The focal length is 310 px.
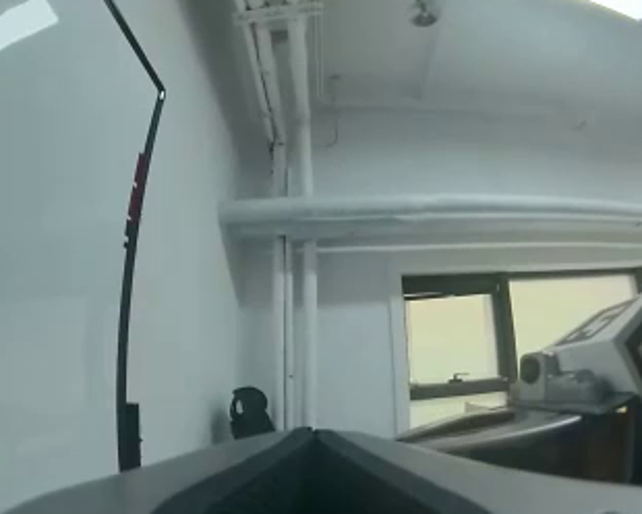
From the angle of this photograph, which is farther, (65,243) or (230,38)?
(230,38)

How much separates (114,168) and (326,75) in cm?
216.0

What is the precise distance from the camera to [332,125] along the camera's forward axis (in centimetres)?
247.7

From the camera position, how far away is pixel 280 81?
6.956 feet

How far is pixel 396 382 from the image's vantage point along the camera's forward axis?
203.4 centimetres

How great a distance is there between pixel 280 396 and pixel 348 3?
2.709 m

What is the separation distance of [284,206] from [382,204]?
0.570 metres

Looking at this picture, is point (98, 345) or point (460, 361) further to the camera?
point (460, 361)

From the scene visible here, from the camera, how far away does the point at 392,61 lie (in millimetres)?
2344

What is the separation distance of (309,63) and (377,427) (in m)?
2.711

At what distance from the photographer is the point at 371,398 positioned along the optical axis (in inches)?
78.42

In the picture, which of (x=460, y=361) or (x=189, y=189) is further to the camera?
(x=460, y=361)

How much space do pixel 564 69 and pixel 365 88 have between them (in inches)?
72.05

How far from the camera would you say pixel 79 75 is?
68.2 centimetres

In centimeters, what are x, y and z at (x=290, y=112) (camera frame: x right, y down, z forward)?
(-22.2, -109.1, 225.6)

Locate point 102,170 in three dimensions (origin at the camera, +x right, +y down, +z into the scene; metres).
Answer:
(-0.654, -0.268, 0.816)

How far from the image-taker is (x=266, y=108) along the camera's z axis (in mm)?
1991

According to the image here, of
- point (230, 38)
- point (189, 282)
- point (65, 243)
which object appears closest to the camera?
point (65, 243)

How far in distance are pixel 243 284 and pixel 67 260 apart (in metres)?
1.581

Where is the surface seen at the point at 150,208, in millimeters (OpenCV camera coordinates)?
(-637, -189, 1079)

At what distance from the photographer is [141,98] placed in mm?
1012

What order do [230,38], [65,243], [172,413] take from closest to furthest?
1. [65,243]
2. [172,413]
3. [230,38]

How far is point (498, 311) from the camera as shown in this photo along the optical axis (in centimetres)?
244.8
